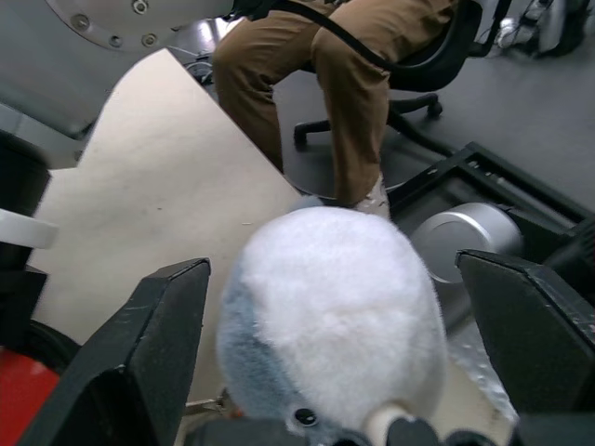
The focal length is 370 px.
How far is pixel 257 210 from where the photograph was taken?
20.7cm

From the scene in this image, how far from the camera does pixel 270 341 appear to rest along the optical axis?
0.318 ft

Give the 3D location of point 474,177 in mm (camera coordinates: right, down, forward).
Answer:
(536, -150, 1110)

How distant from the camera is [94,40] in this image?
4.84 inches

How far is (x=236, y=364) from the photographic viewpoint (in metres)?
0.104

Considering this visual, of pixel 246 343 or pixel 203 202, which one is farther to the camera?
pixel 203 202

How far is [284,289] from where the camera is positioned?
10.5 cm

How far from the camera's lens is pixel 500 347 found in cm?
8.6

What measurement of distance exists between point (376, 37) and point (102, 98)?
0.729 metres

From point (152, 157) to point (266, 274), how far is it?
0.170m

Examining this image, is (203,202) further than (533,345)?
Yes

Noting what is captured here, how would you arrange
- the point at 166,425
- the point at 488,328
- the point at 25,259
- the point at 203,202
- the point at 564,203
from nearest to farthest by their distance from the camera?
the point at 166,425
the point at 488,328
the point at 25,259
the point at 203,202
the point at 564,203

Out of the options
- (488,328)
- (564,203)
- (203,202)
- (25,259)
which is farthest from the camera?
(564,203)

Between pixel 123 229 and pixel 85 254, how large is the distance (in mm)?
22

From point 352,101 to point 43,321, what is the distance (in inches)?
29.30

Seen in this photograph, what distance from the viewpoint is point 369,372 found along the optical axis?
0.300 feet

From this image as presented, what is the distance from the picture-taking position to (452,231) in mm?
322

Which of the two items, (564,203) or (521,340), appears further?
(564,203)

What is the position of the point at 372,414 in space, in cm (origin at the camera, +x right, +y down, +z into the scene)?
(1.7, 4.5, 8.6)

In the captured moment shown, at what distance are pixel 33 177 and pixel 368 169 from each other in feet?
2.826

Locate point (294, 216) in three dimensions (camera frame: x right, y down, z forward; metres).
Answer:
(-0.002, -0.003, 0.130)

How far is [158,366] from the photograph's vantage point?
2.61 inches

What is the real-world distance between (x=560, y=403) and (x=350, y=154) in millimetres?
849
